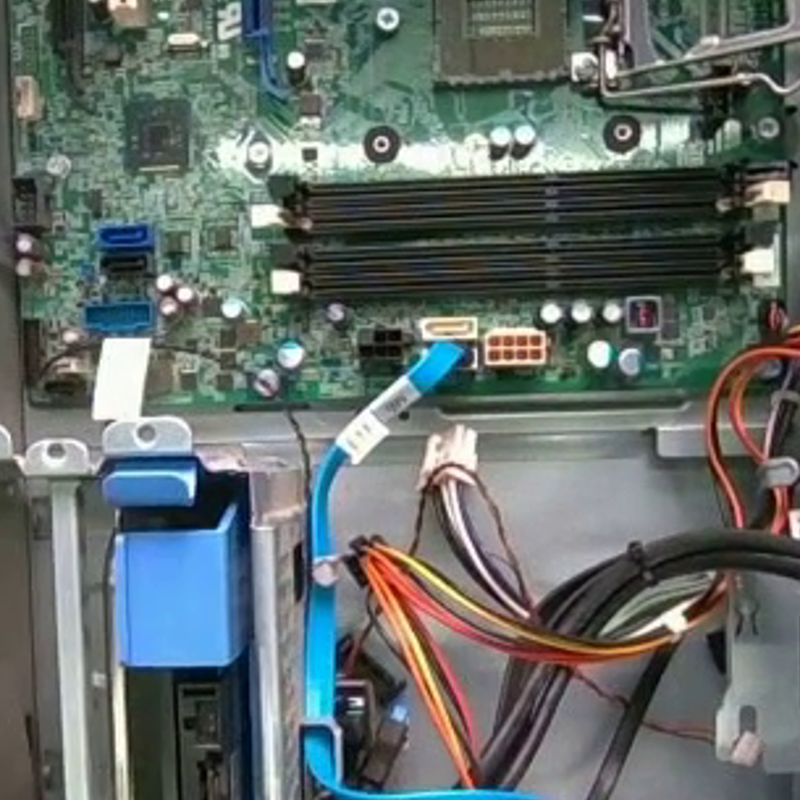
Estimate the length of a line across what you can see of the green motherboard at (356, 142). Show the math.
Physical size ≈ 24.8 cm
Edges: (14, 142), (782, 142)
Size in pixels = 782 - 14 = 768 px
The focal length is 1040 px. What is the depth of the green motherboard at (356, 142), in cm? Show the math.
Depth = focal length * physical size / size in pixels = 1040 * 24.8 / 768 = 33.6 cm
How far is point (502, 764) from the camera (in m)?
0.29
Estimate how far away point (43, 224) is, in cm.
33.6
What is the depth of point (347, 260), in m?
0.33
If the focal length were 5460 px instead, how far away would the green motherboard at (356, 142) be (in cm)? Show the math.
Depth = focal length * physical size / size in pixels = 5460 * 24.8 / 768 = 176.3 cm
